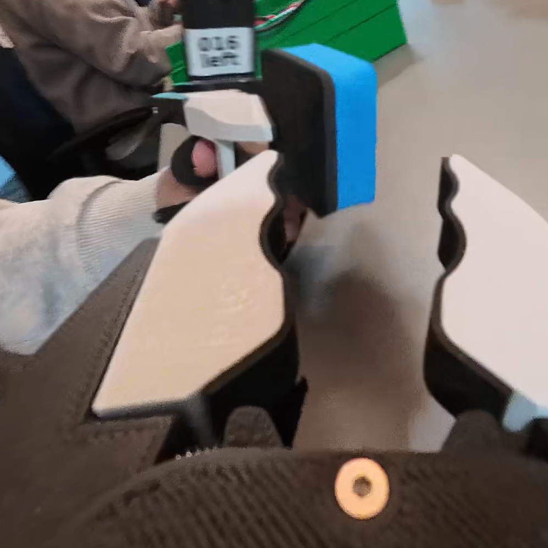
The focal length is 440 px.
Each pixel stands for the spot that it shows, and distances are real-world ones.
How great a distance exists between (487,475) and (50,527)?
50 millimetres

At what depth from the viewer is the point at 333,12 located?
44.7cm

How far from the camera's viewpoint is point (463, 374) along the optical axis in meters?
0.070

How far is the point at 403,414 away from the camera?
0.656ft

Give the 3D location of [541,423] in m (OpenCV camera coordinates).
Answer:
(0.038, 0.021, 0.062)

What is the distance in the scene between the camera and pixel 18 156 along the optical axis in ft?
3.640

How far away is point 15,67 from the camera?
1.240m

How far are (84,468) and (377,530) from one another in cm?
3.7

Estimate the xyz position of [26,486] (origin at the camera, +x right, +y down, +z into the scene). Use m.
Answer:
(-0.028, 0.024, 0.067)

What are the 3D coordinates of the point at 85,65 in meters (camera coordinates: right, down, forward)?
(-0.408, -0.475, 1.014)

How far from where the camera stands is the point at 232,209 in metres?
0.105

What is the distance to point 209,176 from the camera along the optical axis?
0.233m

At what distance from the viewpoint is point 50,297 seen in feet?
1.149

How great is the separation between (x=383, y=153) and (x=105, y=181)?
21.1 cm

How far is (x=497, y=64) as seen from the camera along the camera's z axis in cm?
34.9
